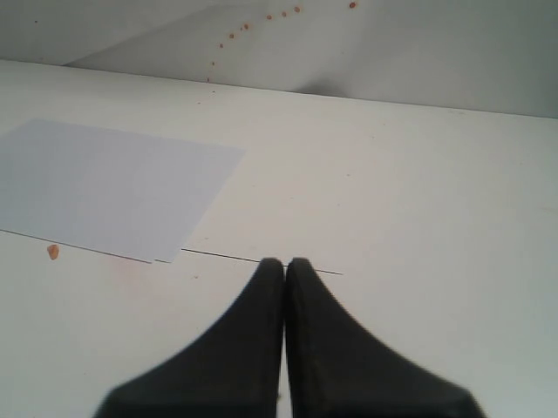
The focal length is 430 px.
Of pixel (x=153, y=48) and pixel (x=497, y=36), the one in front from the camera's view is pixel (x=497, y=36).
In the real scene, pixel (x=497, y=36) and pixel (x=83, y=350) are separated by 24.3 inches, point to point.
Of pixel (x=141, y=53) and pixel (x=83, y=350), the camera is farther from pixel (x=141, y=53).
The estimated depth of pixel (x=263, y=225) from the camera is 16.5 inches.
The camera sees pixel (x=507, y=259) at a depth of 15.3 inches.
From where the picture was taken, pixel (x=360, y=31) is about 25.0 inches away.
